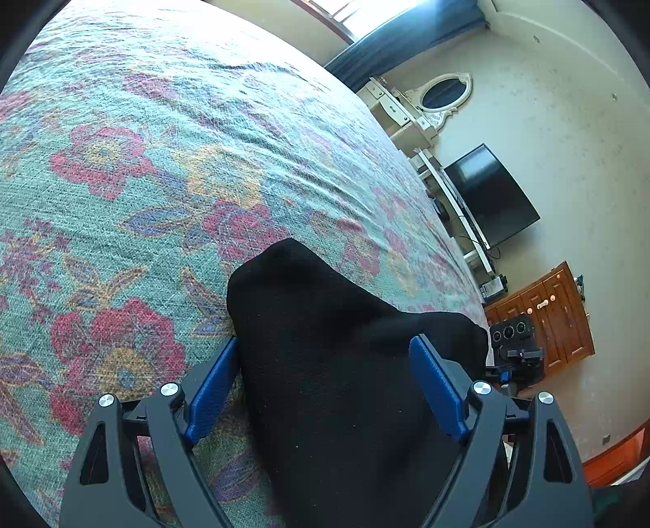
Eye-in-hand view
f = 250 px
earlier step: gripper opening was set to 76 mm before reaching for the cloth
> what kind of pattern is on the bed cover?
colorful flowers and leaves
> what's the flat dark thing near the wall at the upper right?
it's a flat-screen tv.
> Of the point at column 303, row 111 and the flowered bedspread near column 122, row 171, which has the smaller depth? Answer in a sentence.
I'd say the flowered bedspread near column 122, row 171.
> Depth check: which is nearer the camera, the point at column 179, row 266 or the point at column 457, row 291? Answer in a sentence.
I'd say the point at column 179, row 266.
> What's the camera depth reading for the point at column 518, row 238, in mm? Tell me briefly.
Approximately 1567 mm.
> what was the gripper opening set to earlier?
76 mm
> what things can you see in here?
bed, black cloth, tv, oval mirror, curtain, wooden cabinet, speaker, gripper
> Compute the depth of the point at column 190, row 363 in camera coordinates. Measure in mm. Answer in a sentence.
That's 97 mm.
